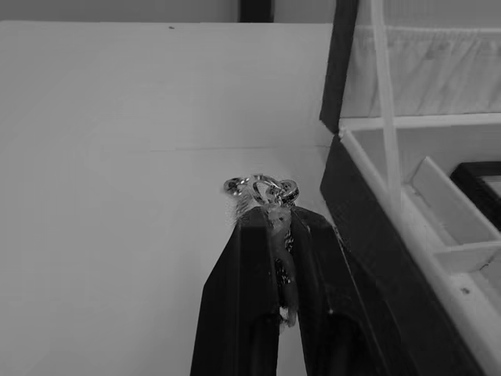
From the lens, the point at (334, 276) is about 6.4 centimetres away.
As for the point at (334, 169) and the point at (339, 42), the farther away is the point at (334, 169).
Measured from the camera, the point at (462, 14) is 20.1 centimetres away.
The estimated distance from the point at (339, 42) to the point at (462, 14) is 9.4 centimetres.
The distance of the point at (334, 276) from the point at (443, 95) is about 22.0 centimetres.
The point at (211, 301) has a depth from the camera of 6.4 centimetres.
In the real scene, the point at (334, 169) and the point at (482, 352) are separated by 13.3 centimetres, point to point.
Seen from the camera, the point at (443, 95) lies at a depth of 22.4 centimetres.
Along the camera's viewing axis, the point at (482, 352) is 10.6 centimetres out.
